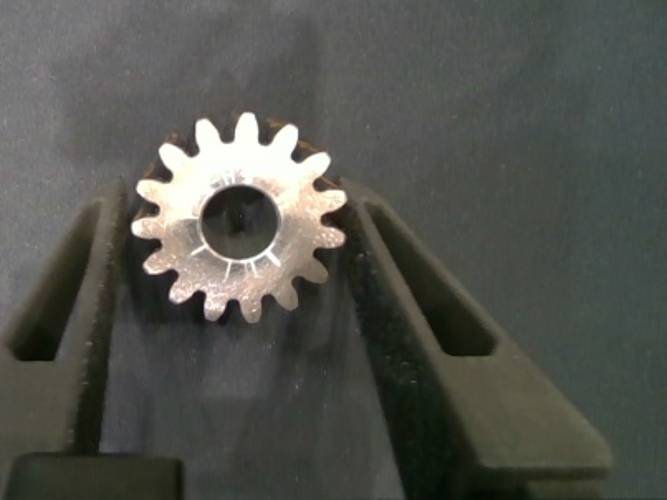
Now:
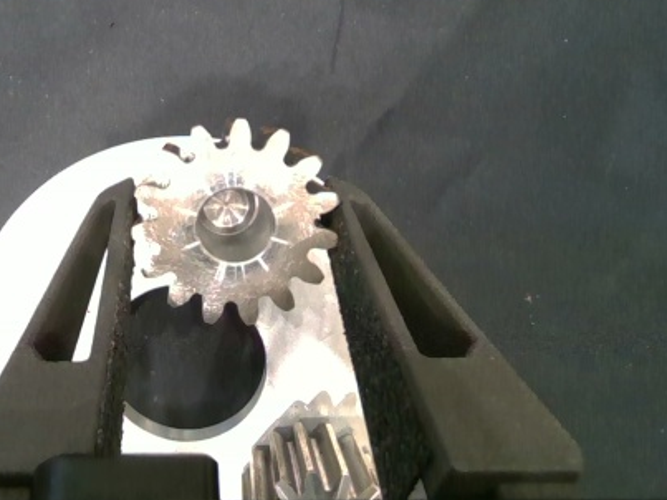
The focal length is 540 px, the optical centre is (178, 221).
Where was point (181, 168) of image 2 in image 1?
moved
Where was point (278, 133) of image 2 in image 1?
moved
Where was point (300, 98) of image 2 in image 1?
out of view
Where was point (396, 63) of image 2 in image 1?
out of view
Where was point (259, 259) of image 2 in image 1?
moved
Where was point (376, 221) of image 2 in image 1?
on the gripper
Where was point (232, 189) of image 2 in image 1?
moved
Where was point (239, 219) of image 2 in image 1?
moved
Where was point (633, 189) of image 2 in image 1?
[134, 74]
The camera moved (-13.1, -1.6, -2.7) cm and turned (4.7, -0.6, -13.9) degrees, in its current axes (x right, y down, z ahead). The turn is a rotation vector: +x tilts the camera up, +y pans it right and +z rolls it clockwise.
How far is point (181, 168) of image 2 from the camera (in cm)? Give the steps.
Same point in image 1: it moved, so can't triangulate
Depth ≈ 10.5 cm
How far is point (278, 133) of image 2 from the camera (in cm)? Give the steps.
Same point in image 1: it moved, so can't triangulate
Depth ≈ 10.3 cm
